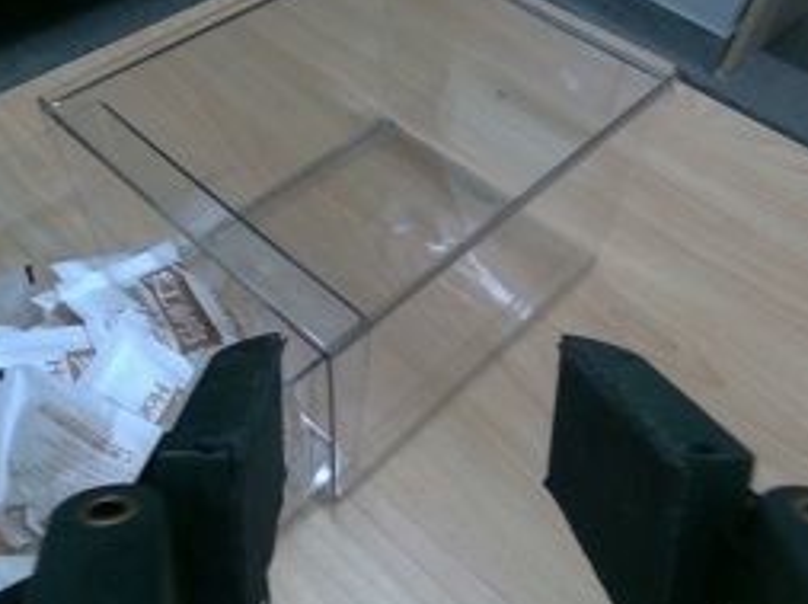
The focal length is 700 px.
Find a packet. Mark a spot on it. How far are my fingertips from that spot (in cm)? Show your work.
Where the fingertips would meet: at (414, 398), depth ≈ 11.2 cm
Packet: at (71, 445), depth ≈ 22.1 cm
Forward = object depth - fingertip depth = 22.1 - 11.2 = 10.9 cm
Right of the fingertips ≈ -10.0 cm
Down from the fingertips ≈ 2.3 cm
Distance = sqrt(forward^2 + right^2 + down^2) = sqrt(10.9^2 + (-10.0)^2 + 2.3^2) = 15.0 cm
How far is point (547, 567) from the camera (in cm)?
27.3
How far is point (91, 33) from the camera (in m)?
1.536
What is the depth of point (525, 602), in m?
0.265
